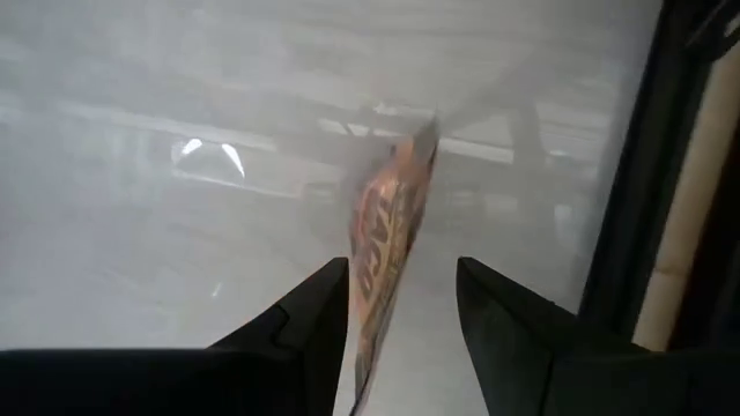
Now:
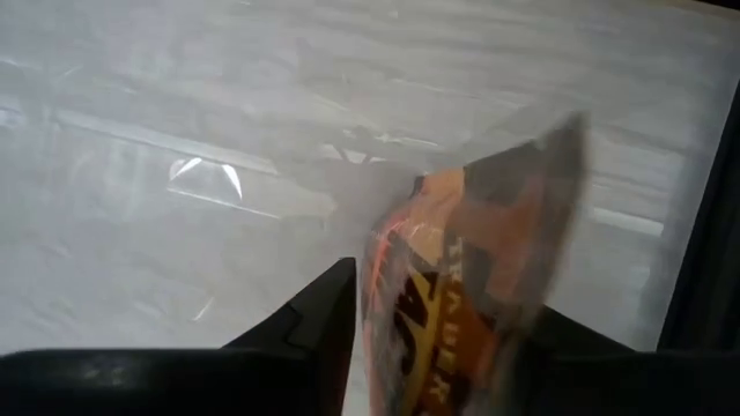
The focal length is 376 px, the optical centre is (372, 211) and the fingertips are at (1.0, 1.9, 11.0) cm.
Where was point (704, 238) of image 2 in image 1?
[626, 175]
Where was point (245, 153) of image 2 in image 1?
[245, 135]
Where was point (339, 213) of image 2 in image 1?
[335, 182]
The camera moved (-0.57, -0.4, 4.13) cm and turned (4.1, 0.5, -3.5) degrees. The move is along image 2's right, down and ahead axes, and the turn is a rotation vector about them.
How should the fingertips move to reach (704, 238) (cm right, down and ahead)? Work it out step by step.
In image 1: (626, 175)
Lens distortion: small
Without the rotation = (626, 175) rotated by (-4.1, -0.5, 3.5) degrees = (621, 217)
Parallax in x = 621 - 704 = -83 px
Pixels from centre = 621 - 372 = 249 px
Depth = (focal length * move right - pixels from centre * move ahead) / parallax = (376 * (-0.57) - 249 * 4.13) / (-83) = (-214.32 - 1028.37) / (-83) = -1242.69 / (-83) = 15.0 cm
Right of the camera ≈ 13.5 cm
Down from the camera ≈ 1.1 cm
From the fingertips = (right, down, depth) - fingertips = (13.5, 1.1, 15.0) - (1.0, 1.9, 11.0) = (12.5, -0.8, 4.0) cm
If I closed now, would that point be between the fingertips? no
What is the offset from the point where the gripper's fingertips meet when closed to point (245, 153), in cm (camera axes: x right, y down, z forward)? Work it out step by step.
In image 1: (245, 135)
Lens distortion: small
Without the rotation = (245, 135) rotated by (-4.1, -0.5, 3.5) degrees = (247, 155)
Parallax in x = 247 - 245 = 2 px, too small to triangulate
Depth by eye ≈ 16.4 cm
Right of the camera = (x - centre x) * depth / focal length = (245 - 372) * 16.4 / 376 = -5.5 cm
Down from the camera = (y - centre y) * depth / focal length = (153 - 211) * 16.4 / 376 = -2.5 cm
From the fingertips = (right, down, depth) - fingertips = (-5.5, -2.5, 16.4) - (1.0, 1.9, 11.0) = (-6.5, -4.4, 5.4) cm
If I closed now, would that point be between the fingertips? no
